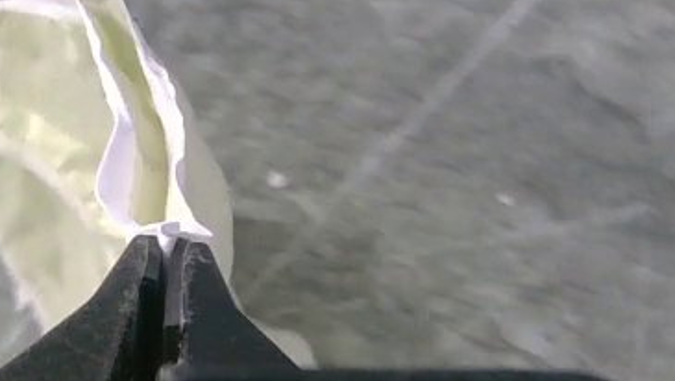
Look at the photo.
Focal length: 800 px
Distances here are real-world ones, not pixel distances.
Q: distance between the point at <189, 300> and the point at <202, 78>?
It comes to 0.28 meters.

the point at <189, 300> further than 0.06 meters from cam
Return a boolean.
True

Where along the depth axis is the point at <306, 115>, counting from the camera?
0.35 meters or so.

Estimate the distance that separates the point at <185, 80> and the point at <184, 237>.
Around 0.24 meters, point to point.

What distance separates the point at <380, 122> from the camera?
Looks like 0.34 meters.

